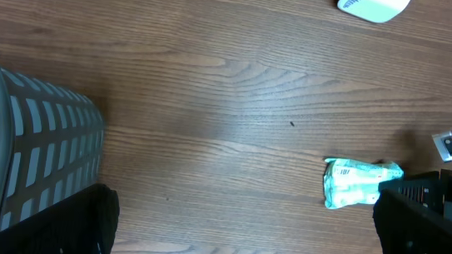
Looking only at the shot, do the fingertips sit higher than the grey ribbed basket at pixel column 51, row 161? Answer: no
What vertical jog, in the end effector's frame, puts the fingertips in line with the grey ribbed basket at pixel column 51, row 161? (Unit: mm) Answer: down: 61
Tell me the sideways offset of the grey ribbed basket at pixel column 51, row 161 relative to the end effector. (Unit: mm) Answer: left: 153
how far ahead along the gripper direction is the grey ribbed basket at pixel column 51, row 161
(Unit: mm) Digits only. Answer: 100
